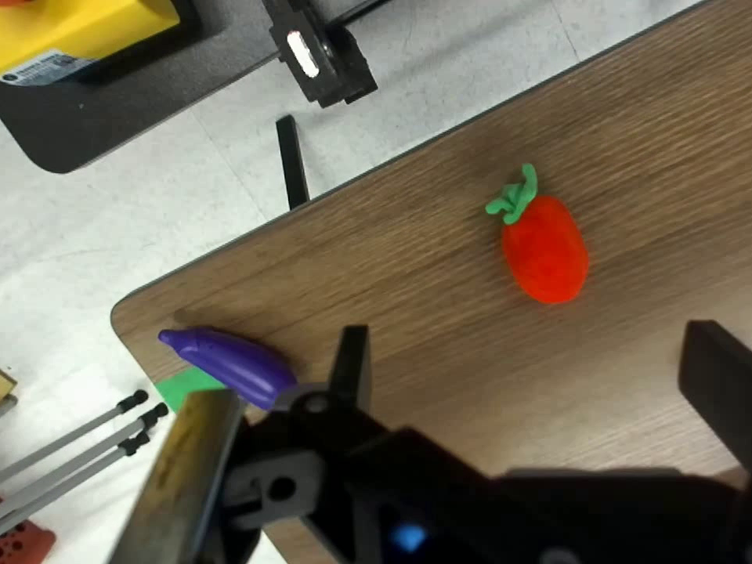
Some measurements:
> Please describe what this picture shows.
A wrist-mounted camera view shows dark gripper parts above a wooden tabletop bearing a red item with a green stem and a purple, elongated item, with a pale floor and other equipment beyond the table.
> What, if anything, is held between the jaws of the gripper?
Nothing visible
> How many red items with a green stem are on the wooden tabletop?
One
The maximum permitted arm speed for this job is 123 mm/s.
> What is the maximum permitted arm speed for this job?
The maximum permitted arm speed is 123 mm/s.
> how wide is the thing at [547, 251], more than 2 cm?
Yes
